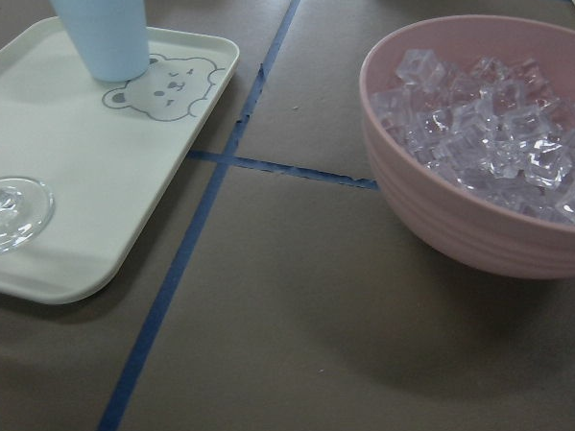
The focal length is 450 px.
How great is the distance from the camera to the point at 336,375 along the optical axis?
0.243 meters

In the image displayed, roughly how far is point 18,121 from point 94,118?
6.2 centimetres

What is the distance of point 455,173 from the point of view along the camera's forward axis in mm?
278

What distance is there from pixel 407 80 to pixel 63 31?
1.213 feet

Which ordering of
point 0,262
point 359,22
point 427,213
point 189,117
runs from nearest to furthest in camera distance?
point 427,213, point 0,262, point 189,117, point 359,22

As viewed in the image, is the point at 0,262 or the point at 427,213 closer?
the point at 427,213

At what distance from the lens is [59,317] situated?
0.262m

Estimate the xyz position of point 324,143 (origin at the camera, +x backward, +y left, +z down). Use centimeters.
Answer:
(-36.8, -3.1, -5.9)

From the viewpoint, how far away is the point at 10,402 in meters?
0.230

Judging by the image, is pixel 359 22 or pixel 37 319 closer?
pixel 37 319

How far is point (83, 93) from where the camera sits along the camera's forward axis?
402mm

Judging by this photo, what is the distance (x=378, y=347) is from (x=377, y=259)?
0.202 feet

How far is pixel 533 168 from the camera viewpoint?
11.00 inches

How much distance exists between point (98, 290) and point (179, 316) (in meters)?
0.054

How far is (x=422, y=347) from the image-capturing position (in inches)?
9.98

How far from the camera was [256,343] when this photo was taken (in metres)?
0.254

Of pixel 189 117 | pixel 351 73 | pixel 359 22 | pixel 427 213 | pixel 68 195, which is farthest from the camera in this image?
pixel 359 22

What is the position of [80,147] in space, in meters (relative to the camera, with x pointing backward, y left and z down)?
(-0.356, 0.164, -0.054)

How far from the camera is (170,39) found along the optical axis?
0.456m

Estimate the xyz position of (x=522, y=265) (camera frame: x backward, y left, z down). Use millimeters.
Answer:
(-221, -118, 25)

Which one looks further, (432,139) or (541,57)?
(541,57)

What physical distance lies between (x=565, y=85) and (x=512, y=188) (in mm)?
116

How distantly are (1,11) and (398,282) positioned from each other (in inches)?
20.86
